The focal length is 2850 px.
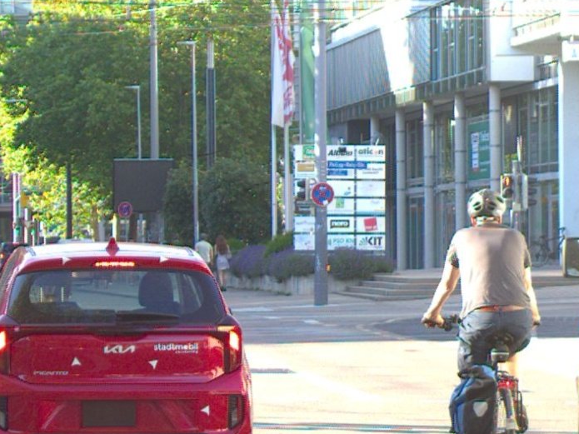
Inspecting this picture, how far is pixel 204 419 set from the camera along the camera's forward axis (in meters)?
16.2

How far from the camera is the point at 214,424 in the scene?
16.2 m

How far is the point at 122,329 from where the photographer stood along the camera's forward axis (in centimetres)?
1627

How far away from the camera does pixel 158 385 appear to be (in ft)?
53.2

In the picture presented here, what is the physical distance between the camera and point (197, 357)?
53.2ft

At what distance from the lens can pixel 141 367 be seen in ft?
53.1
